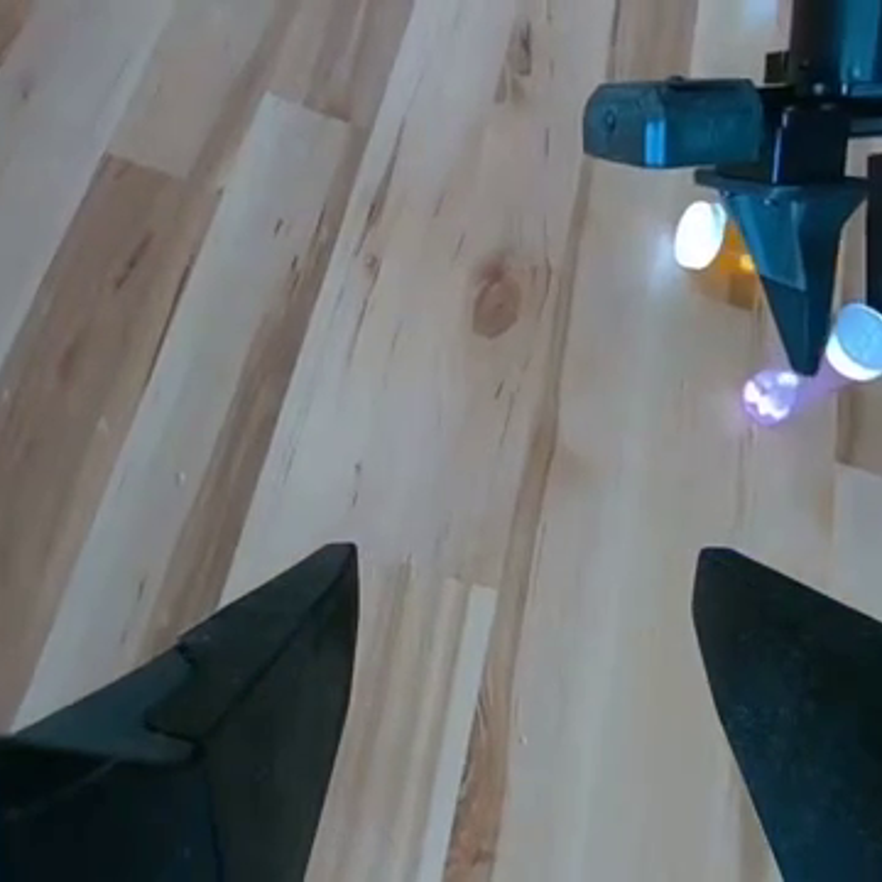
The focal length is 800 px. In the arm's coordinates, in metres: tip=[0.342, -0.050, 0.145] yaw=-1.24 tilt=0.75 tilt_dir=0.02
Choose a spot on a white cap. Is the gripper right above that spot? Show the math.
White cap: pixel (866, 346)
Going straight down, the gripper lands at: (369, 678)
Gap right in the picture: about 0.158 m
Gap up in the picture: about 0.108 m
Picture right, in the arm's axes = (cos(yaw), sin(yaw)) = (cos(-1.24), sin(-1.24)) = (0.325, -0.946)
Picture up, in the arm's axes = (-sin(yaw), cos(yaw)) = (0.946, 0.325)
Move = gap right * picture right + gap up * picture up = 0.158 * (0.325, -0.946) + 0.108 * (0.946, 0.325) = (0.154, -0.114) m
Target = tip + move = (0.342, -0.050) + (0.154, -0.114) = (0.496, -0.164) m
Length of the move = sqrt(0.154^2 + (-0.114)^2) = 0.192 m
Lined up (within 0.02 m)? 0.192 >= 0.02, so no
